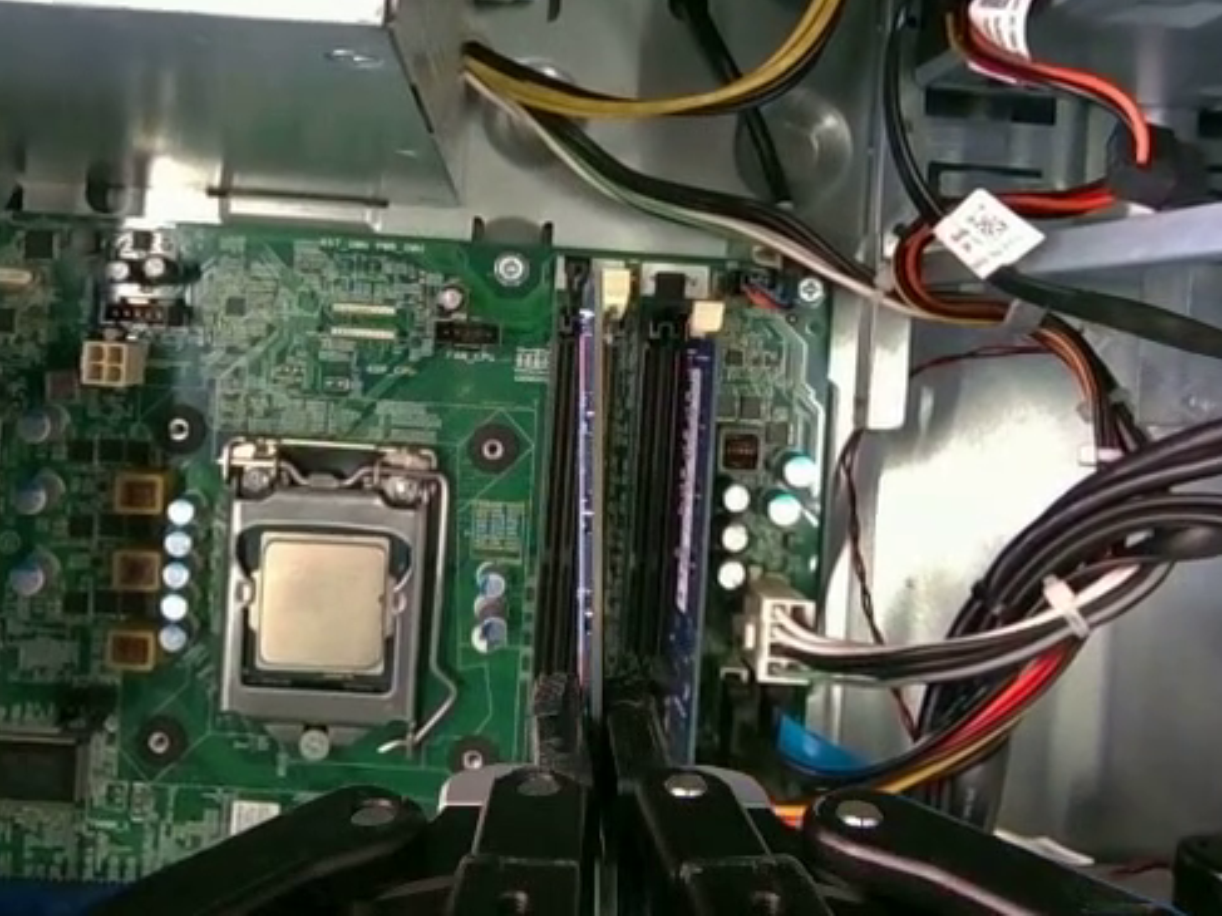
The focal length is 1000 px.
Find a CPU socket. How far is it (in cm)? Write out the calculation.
Pixel: (337, 525)
Edges: (333, 741), (336, 445)
Apparent size = √((336 − 333)² + (741 − 445)²) = 296 px
Physical size ≈ 7.0 cm
Distance from the camera = focal length × physical size / apparent size = 1000 × 7.0 / 296 = 23.6 cm
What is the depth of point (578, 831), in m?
0.095
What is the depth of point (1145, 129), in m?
0.167
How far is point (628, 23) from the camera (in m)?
0.252
